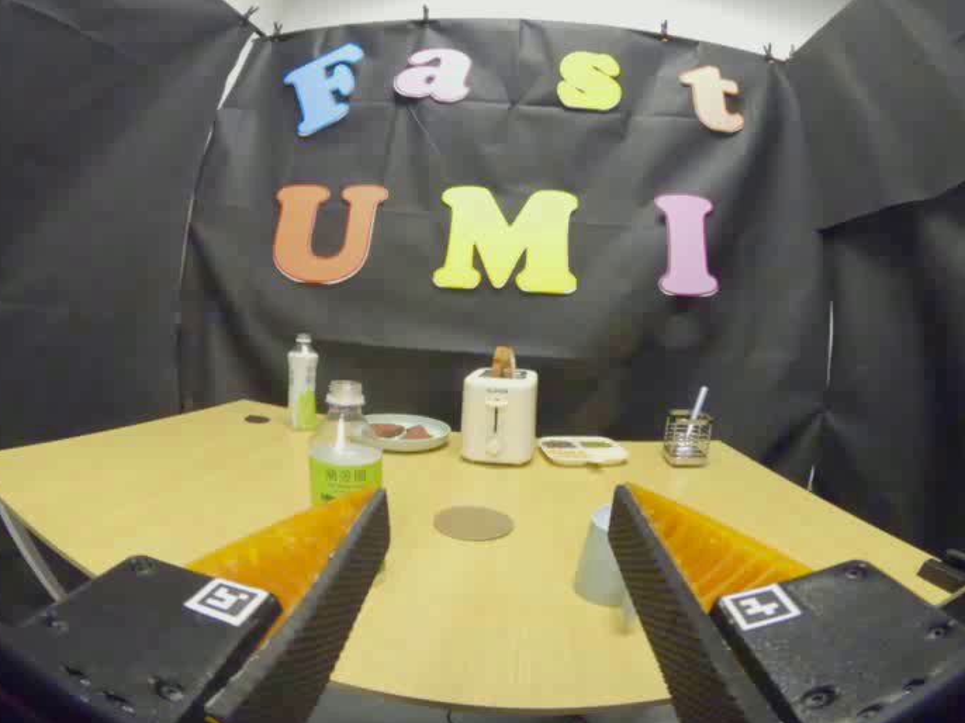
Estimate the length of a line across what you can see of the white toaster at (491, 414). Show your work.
Physical span ≈ 12.7 cm
Edge pixels: (462, 413), (535, 417)
Span in pixels = sqrt((535 - 462)^2 + (417 - 413)^2) = 73 px
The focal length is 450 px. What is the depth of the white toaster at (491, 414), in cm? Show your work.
Distance = focal length * physical span / span in pixels = 450 * 12.7 / 73 = 78.3 cm
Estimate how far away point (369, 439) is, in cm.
34.4
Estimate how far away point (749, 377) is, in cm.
105.7
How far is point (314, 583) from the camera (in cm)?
8.0
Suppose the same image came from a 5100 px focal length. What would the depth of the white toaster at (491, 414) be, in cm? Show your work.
Distance = focal length * physical span / span in pixels = 5100 * 12.7 / 73 = 887.3 cm
